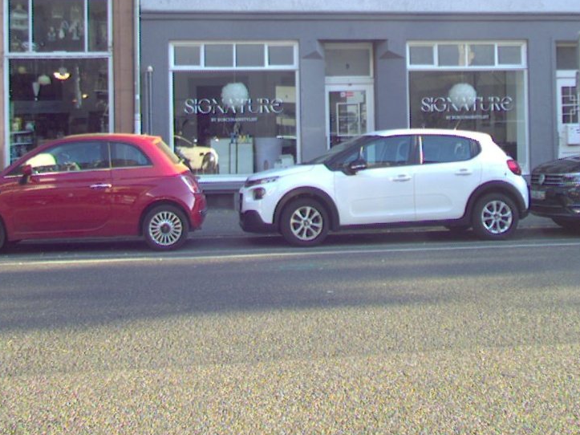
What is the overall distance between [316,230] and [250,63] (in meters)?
5.04

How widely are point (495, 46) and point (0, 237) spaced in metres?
9.66

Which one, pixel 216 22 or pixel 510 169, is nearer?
pixel 510 169

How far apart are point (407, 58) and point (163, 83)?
4.54 meters

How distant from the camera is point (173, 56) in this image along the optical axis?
46.4 ft

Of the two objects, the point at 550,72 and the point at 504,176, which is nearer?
the point at 504,176

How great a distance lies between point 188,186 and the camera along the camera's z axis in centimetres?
1025

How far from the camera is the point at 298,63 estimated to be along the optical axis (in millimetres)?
14433

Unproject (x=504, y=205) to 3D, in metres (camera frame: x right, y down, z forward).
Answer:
(2.81, -0.17, 10.61)

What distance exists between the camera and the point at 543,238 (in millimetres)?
10770

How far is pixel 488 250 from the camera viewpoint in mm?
9599

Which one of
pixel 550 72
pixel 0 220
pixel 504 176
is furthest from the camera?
pixel 550 72

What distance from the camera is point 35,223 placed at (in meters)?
9.96

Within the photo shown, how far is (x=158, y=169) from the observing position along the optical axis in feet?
33.5

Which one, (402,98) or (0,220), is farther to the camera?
(402,98)

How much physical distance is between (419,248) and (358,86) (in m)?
5.78

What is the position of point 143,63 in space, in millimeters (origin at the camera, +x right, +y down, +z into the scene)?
(-2606, -2652, 13969)

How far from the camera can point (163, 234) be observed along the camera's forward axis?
1014cm

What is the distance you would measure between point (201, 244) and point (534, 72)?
7658mm

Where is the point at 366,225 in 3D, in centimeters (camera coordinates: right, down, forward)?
(98, 8, 1043)

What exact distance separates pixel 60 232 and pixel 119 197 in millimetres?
848

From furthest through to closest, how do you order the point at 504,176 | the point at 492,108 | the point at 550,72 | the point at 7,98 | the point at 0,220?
the point at 492,108, the point at 550,72, the point at 7,98, the point at 504,176, the point at 0,220

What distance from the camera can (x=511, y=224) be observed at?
10.6 m
